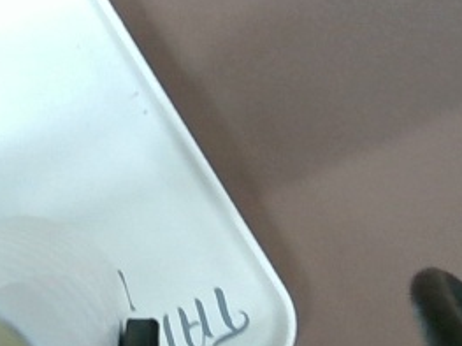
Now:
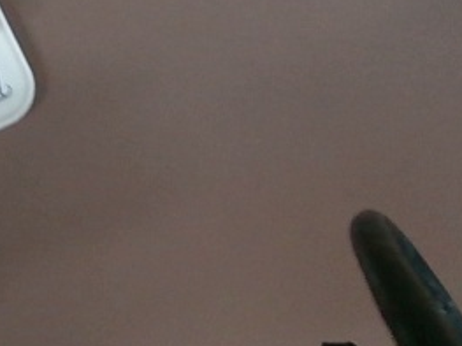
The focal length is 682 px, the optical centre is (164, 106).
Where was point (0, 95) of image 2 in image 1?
[231, 329]
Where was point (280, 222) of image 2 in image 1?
out of view
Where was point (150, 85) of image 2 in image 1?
out of view
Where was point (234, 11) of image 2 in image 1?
out of view
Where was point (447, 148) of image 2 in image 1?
out of view
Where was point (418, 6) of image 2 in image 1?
out of view
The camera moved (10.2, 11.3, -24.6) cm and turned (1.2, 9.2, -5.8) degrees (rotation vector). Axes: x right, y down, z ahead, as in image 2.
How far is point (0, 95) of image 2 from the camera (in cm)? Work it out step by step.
Match in image 1: (231, 329)
Lens distortion: small
Corrected for the turn = (231, 329) rotated by (-1.2, -9.2, 5.8) degrees = (98, 345)
Parallax in y = 345 - 95 = 250 px
Pixels from centre = 345 - 106 = 239 px
Depth = (focal length × move down - pixels from centre × move ahead) / parallax = (682 × 11.3 - 239 × (-24.6)) / 250 = (7706.6 - (-5879.4)) / 250 = 13586 / 250 = 54.3 cm
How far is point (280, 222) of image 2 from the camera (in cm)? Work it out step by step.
Match in image 1: out of view, so can't triangulate
Depth ≈ 57.6 cm
